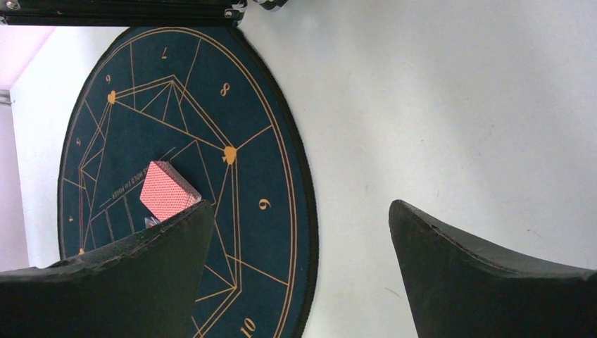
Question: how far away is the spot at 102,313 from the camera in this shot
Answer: Estimated at 6.8 centimetres.

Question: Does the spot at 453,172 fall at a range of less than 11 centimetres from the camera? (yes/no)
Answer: no

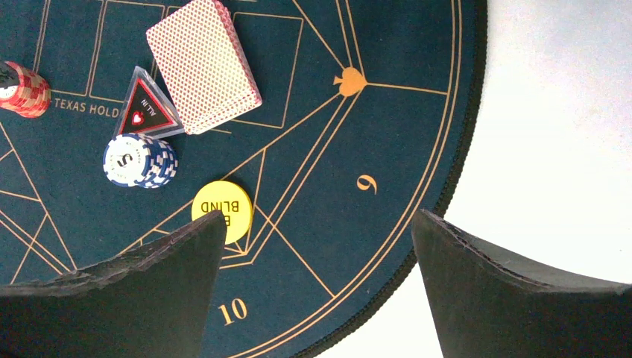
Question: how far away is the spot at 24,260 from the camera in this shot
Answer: Estimated at 29.3 centimetres.

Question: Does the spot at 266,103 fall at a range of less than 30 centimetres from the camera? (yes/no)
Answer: yes

